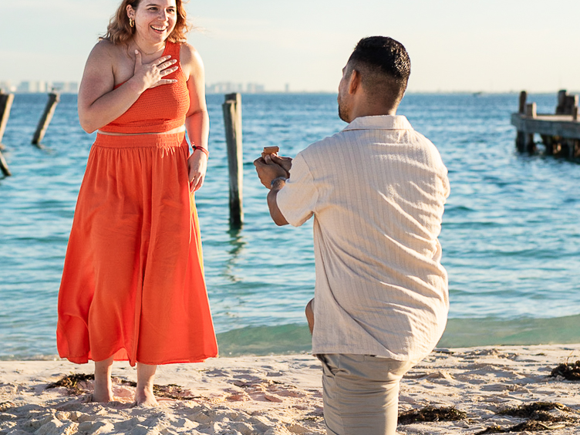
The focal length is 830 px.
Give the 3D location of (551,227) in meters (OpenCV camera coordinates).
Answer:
(4.01, 0.16, 12.98)

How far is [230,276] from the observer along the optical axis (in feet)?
31.4

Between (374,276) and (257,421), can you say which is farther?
(257,421)

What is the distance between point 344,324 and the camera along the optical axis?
2877mm

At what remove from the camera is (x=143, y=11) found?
393cm

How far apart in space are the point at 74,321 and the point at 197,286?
640 mm

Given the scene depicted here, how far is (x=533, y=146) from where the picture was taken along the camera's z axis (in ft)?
102

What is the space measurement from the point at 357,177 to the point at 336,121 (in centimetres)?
6697

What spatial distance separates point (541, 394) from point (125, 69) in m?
2.80

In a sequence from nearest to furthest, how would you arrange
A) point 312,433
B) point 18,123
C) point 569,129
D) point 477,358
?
point 312,433
point 477,358
point 569,129
point 18,123

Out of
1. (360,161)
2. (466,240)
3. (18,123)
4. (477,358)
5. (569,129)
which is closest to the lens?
(360,161)

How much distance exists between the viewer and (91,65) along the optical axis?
3.94 meters

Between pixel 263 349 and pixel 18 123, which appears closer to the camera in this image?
pixel 263 349

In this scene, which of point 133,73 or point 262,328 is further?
point 262,328

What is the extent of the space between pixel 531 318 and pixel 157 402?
4.28 meters

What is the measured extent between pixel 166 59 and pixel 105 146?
1.70 ft

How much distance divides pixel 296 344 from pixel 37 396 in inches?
105

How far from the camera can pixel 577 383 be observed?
483cm

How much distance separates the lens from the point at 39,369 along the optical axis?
5338mm

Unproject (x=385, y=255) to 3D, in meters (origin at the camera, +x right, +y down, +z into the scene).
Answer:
(0.32, 0.13, 2.84)

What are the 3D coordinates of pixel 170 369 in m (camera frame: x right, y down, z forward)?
(-0.76, 0.97, 5.29)

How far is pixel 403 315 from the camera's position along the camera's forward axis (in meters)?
2.87

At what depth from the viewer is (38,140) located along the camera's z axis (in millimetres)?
30454
